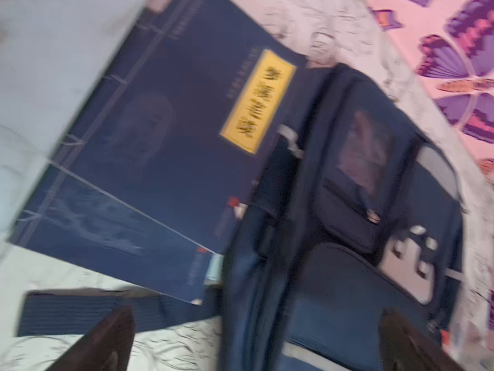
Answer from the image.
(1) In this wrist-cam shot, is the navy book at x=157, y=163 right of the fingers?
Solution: no
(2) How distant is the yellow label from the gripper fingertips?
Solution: 6.8 in
